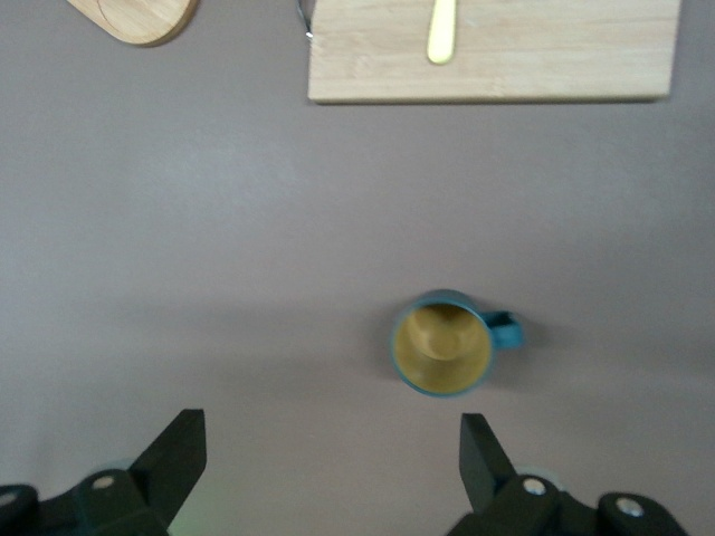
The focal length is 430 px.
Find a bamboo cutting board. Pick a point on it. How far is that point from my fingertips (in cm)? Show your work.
Where the fingertips would meet: pixel (333, 436), depth: about 16.4 cm
Bamboo cutting board: pixel (520, 49), depth: about 39.5 cm
Forward = object depth - fingertip depth = 39.5 - 16.4 = 23.1 cm
Right of the fingertips: about 15.7 cm
Down from the fingertips: about -26.8 cm
Total distance = sqrt(forward^2 + right^2 + down^2) = sqrt(23.1^2 + 15.7^2 + (-26.8)^2) = 38.7 cm
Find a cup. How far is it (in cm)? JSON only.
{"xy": [445, 341], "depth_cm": 44.0}
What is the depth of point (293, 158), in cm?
46.8
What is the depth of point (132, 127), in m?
0.509
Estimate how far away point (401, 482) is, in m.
0.467
